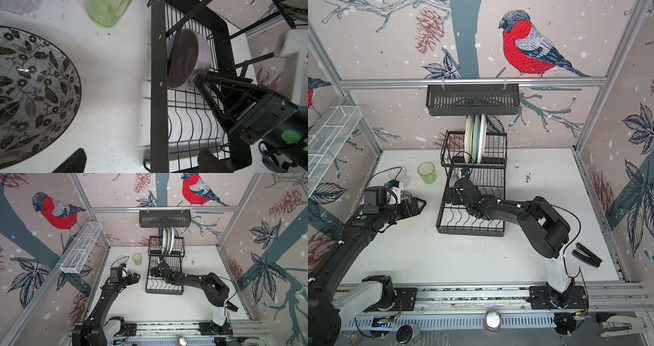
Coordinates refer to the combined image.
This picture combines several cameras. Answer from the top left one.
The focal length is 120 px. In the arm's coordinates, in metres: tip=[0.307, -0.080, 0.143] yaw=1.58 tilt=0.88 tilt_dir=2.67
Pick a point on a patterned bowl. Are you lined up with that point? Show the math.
Patterned bowl: pixel (20, 93)
Where the gripper would land if lowered vertically: (103, 137)
Gap right in the picture ≈ -0.108 m
Gap up in the picture ≈ 0.055 m
Picture right, in the arm's axes = (cos(yaw), sin(yaw)) = (cos(1.58), sin(1.58)) = (-0.009, 1.000)
Picture up, in the arm's axes = (-sin(yaw), cos(yaw)) = (-1.000, -0.009)
Move = gap right * picture right + gap up * picture up = -0.108 * (-0.009, 1.000) + 0.055 * (-1.000, -0.009) = (-0.054, -0.108) m
Target = tip + move = (0.307, -0.080) + (-0.054, -0.108) = (0.253, -0.188) m
Distance to move = sqrt((-0.054)^2 + (-0.108)^2) = 0.121 m
Lined up (within 0.02 m)? 0.121 >= 0.02, so no
